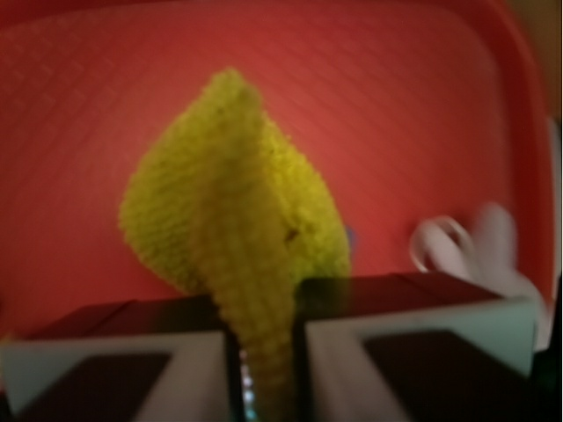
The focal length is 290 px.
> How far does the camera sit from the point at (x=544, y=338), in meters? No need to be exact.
About 0.12 m
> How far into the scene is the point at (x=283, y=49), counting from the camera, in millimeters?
About 112 mm
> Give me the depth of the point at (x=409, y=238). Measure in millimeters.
About 128 mm
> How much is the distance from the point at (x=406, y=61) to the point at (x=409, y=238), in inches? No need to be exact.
About 3 in
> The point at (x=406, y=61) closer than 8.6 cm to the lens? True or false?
False
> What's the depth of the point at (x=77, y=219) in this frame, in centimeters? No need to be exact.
About 10 cm
